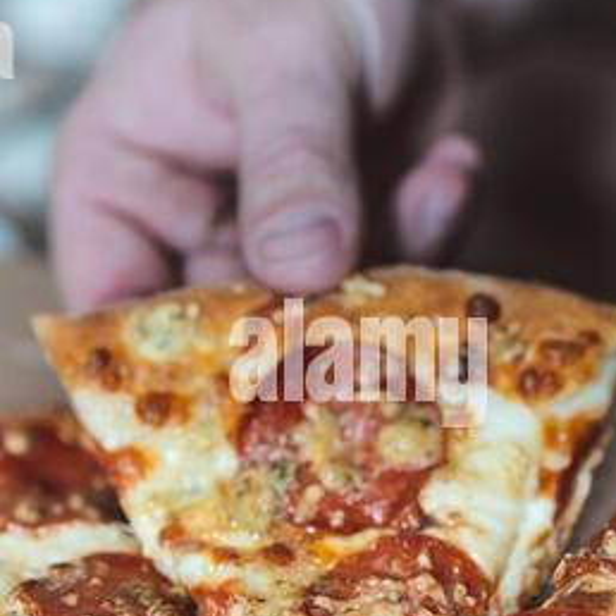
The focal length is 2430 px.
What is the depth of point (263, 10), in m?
0.584
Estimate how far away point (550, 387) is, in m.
0.470
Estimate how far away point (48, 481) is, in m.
0.484
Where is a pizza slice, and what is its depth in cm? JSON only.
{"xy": [349, 481], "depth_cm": 45.8}
